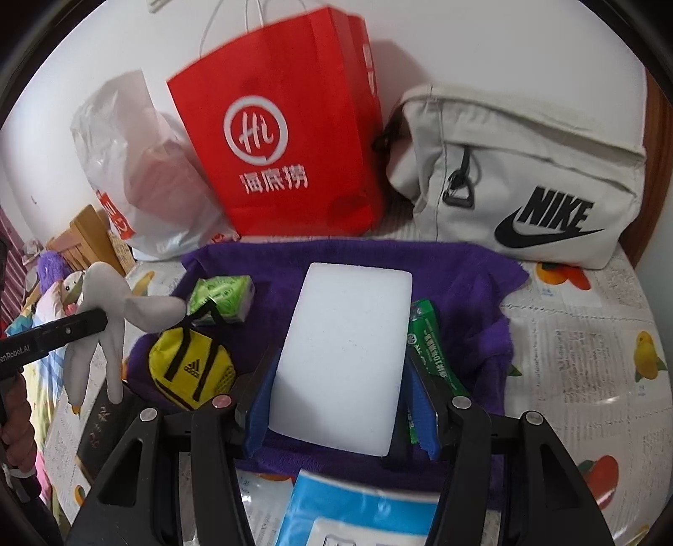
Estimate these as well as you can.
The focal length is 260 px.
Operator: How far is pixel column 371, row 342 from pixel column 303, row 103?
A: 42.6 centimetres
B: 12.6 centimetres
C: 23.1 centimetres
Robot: C
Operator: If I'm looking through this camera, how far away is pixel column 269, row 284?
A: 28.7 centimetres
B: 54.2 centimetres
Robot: A
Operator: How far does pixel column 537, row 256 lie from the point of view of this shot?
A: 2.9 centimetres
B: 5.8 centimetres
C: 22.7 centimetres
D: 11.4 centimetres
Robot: C
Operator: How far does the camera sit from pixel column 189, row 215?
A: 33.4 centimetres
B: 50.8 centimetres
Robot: A
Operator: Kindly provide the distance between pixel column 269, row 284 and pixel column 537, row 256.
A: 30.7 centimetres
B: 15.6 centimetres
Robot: A
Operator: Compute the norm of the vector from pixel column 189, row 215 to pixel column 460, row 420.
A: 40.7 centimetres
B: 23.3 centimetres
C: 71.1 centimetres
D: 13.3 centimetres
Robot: A
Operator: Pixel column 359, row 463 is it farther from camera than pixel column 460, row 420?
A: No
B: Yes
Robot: B
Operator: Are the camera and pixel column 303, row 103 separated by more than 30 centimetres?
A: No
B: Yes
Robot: A
